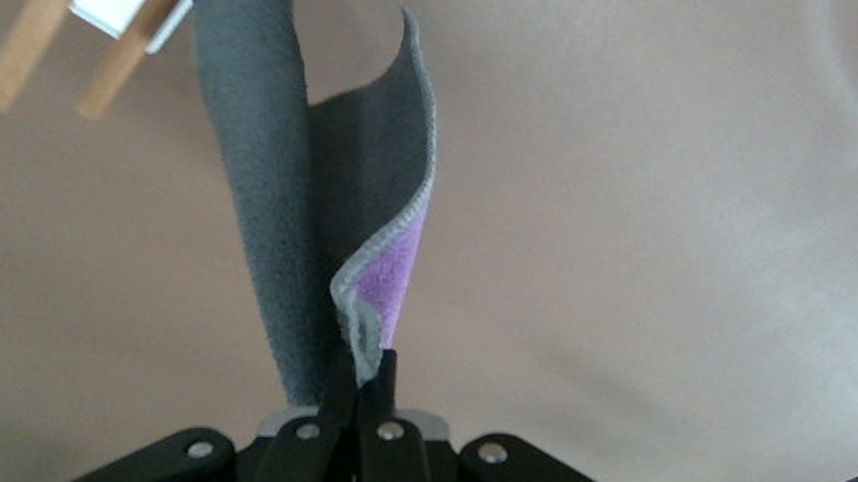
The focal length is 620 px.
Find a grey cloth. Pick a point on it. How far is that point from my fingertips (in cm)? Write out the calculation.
Where the fingertips would meet: at (364, 406), depth ≈ 16.4 cm
Grey cloth: at (331, 175), depth ≈ 20.7 cm
Ahead = object depth − fingertip depth = 20.7 − 16.4 = 4.3 cm
Right of the fingertips ≈ -1.3 cm
Down from the fingertips ≈ -6.2 cm
Distance = √(ahead² + right² + down²) = √(4.3² + (-1.3)² + (-6.2)²) = 7.7 cm
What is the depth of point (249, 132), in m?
0.20
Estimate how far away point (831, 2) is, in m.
0.50
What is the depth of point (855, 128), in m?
0.60
